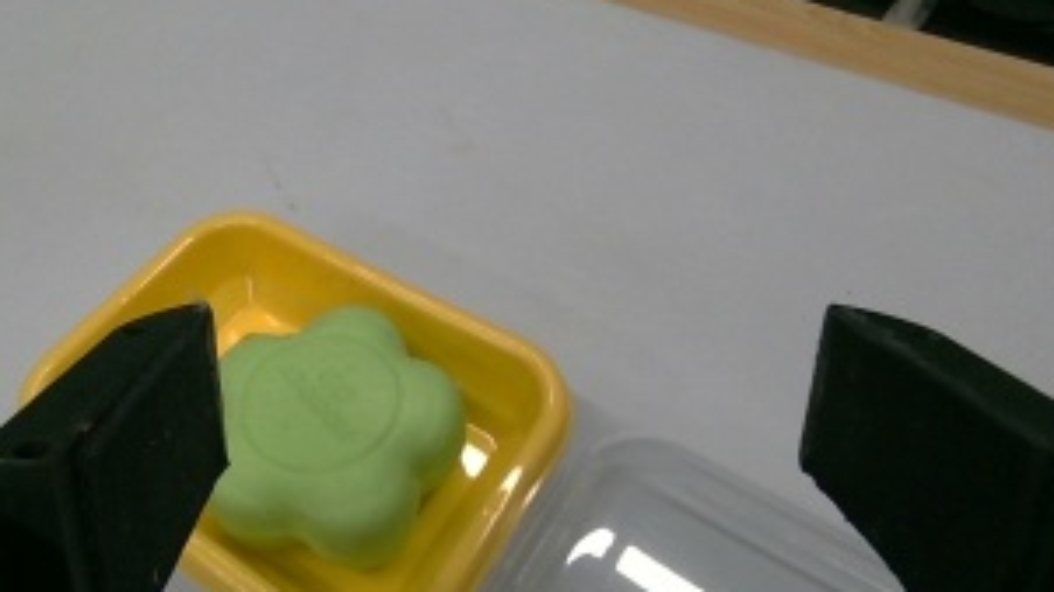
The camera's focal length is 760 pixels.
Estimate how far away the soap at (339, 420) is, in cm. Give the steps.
Physical size: about 6.3 cm
Edge pixels: (330, 557), (348, 305)
Size in the image = sqrt((348 - 330)^2 + (557 - 305)^2) = 253 px
Depth = focal length * physical size / size in the image = 760 * 6.3 / 253 = 18.9 cm
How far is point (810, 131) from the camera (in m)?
0.30
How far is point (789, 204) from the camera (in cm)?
27.3
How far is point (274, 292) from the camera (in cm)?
24.1
